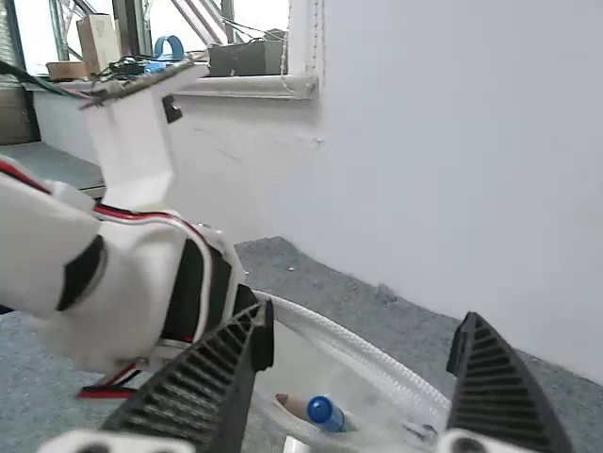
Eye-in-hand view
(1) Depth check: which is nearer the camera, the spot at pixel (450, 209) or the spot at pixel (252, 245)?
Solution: the spot at pixel (450, 209)
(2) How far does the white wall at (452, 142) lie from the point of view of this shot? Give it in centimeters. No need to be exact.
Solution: 54cm
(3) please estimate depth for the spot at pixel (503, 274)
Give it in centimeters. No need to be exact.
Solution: 53cm
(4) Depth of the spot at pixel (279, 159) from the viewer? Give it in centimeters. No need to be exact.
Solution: 81cm
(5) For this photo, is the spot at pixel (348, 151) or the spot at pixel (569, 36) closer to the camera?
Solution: the spot at pixel (569, 36)
